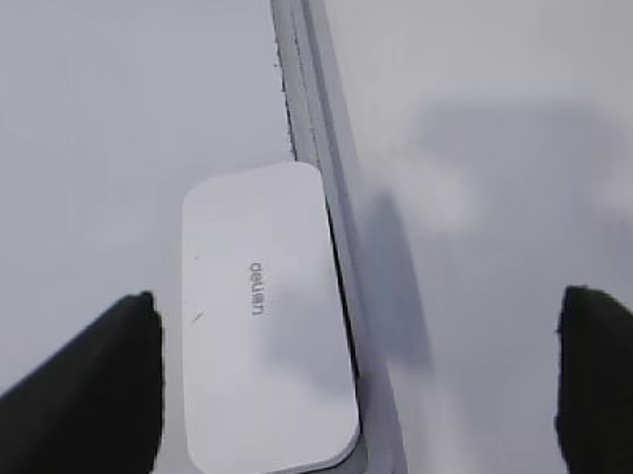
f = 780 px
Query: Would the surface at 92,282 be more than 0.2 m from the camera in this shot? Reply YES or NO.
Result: YES
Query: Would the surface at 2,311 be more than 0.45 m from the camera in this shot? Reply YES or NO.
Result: NO
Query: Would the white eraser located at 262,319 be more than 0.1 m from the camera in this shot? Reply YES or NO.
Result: YES
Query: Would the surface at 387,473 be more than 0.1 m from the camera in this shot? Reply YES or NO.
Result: YES
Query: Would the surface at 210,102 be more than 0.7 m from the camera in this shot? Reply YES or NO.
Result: NO
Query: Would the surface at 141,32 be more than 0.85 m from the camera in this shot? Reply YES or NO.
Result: NO
